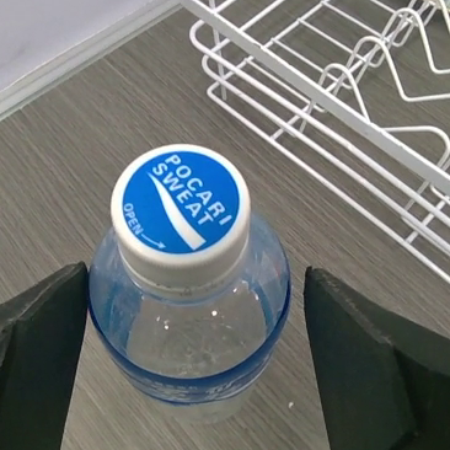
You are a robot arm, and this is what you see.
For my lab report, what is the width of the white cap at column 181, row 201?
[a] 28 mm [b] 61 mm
a
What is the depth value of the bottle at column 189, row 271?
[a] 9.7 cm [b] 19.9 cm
a
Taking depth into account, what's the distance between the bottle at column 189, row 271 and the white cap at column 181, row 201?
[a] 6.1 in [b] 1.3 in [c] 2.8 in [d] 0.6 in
d
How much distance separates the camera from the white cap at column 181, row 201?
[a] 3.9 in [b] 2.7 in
a
